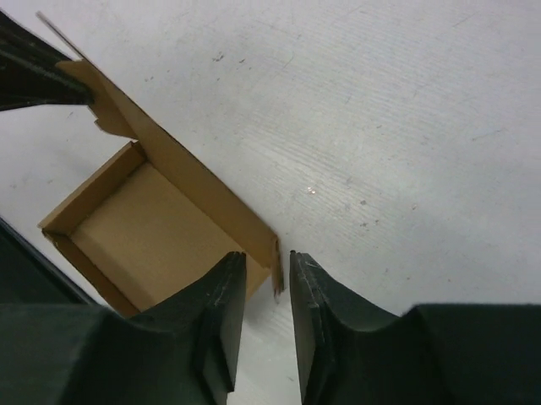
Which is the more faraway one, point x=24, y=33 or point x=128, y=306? Point x=128, y=306 is further.
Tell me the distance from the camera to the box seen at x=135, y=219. It's roughly 0.257 m from the lens.
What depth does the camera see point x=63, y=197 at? Close to 0.352 m.
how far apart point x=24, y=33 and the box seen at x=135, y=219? It's about 0.138 m.
